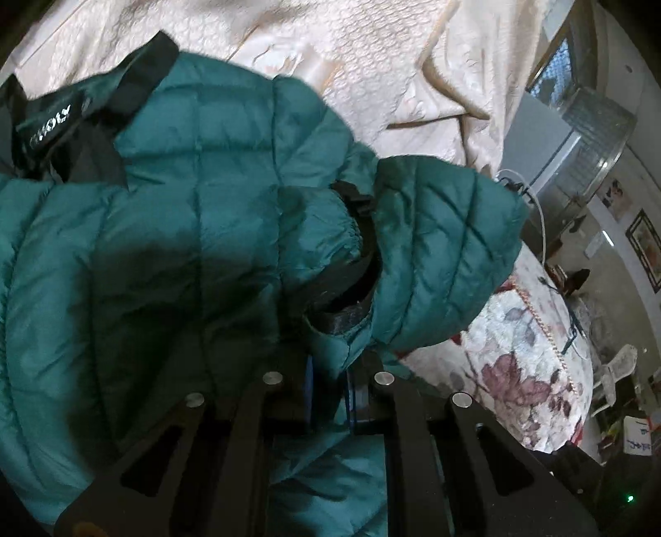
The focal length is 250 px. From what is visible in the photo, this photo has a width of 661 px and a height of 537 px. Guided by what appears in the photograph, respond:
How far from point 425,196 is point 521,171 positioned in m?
0.892

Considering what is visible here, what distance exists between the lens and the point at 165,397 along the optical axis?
0.092m

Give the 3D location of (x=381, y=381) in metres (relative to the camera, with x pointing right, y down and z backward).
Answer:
(0.018, 0.036, -0.077)

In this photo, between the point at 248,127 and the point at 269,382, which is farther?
the point at 248,127

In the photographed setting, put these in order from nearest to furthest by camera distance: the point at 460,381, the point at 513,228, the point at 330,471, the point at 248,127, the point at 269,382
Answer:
1. the point at 269,382
2. the point at 330,471
3. the point at 248,127
4. the point at 513,228
5. the point at 460,381

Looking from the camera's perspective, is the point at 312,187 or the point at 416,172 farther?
the point at 416,172

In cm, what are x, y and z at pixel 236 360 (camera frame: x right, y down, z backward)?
(-4.7, 4.6, -12.0)

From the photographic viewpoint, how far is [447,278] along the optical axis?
0.180 meters

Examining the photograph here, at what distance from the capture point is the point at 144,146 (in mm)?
102

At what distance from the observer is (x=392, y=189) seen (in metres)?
0.193

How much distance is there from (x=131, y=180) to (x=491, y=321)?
412 mm

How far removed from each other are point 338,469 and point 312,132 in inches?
8.39

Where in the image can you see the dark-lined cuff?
[355, 281]

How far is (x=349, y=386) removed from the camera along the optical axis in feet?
0.267

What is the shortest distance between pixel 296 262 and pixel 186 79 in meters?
0.140

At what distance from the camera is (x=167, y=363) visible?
0.102m

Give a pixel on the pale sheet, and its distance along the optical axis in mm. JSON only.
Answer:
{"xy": [372, 62], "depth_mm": 180}

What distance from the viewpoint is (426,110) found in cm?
26.6

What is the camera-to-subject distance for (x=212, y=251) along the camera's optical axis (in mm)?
127
